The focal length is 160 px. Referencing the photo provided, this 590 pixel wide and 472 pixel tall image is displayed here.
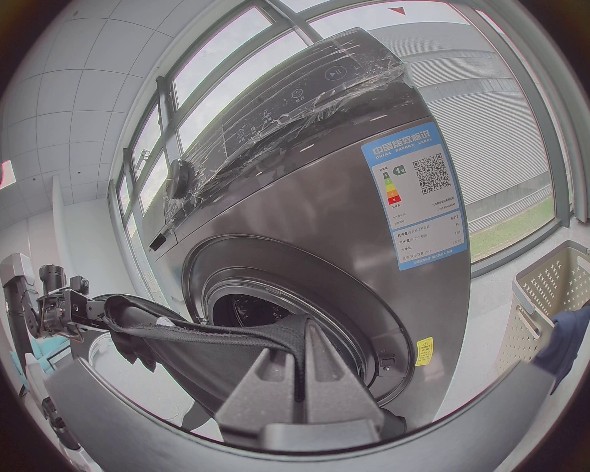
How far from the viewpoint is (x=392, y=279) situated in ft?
0.413

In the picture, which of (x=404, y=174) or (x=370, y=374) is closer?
(x=404, y=174)

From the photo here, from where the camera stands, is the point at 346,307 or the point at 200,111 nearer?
the point at 346,307

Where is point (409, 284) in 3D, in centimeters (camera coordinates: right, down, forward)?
(10.2, 4.3, 12.1)

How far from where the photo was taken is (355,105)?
98mm

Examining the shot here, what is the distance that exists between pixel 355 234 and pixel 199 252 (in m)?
0.231

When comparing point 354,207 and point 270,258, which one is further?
point 270,258

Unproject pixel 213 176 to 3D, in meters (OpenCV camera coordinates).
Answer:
(-0.092, -0.066, 0.161)

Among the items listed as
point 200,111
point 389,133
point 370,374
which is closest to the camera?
point 389,133

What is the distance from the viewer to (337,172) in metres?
0.121

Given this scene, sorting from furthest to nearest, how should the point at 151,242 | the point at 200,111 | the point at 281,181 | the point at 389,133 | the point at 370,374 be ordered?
the point at 200,111 → the point at 151,242 → the point at 370,374 → the point at 281,181 → the point at 389,133

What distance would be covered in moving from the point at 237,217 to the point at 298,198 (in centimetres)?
7.7

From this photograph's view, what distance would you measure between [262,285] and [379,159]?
18.5 cm

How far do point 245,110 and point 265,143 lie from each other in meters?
0.050

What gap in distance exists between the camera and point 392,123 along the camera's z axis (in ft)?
0.310

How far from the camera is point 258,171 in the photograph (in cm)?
14.6

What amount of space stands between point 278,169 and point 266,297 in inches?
5.96

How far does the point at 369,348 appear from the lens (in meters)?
0.164

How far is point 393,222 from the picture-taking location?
11.5cm

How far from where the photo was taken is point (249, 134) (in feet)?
0.430

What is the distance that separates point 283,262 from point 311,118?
143mm

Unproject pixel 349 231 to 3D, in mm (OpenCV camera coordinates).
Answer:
(46, -4, 131)

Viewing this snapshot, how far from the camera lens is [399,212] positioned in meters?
0.111
